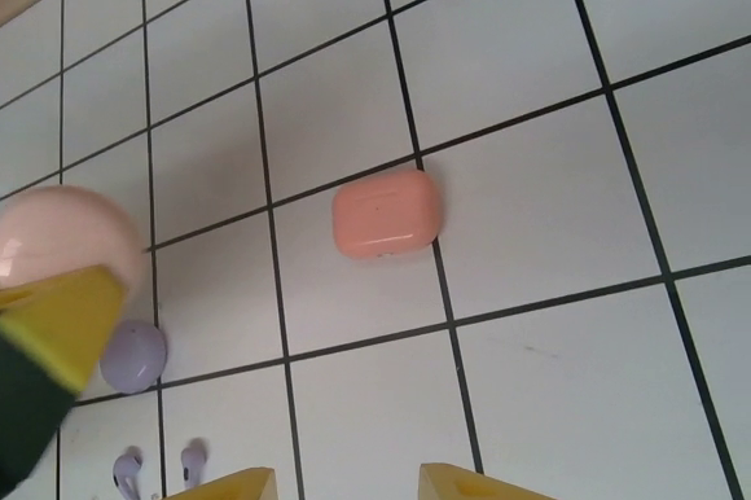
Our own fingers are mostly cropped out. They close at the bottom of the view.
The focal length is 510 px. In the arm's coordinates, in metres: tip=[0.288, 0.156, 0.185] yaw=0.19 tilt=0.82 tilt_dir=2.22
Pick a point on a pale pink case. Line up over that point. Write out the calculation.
Pale pink case: at (386, 214)
Spot straight below the gripper: (503, 455)
Gap right in the picture ~ -0.043 m
Gap up in the picture ~ 0.124 m
Picture right, in the arm's axes = (cos(yaw), sin(yaw)) = (cos(0.19), sin(0.19)) = (0.982, 0.189)
Picture up, in the arm's axes = (-sin(yaw), cos(yaw)) = (-0.189, 0.982)
Move = gap right * picture right + gap up * picture up = -0.043 * (0.982, 0.189) + 0.124 * (-0.189, 0.982) = (-0.066, 0.114) m
Target = tip + move = (0.288, 0.156) + (-0.066, 0.114) = (0.222, 0.270) m
Distance to move = sqrt((-0.066)**2 + 0.114**2) = 0.132 m
Already lined up (within 0.02 m)? 0.132 >= 0.02, so no
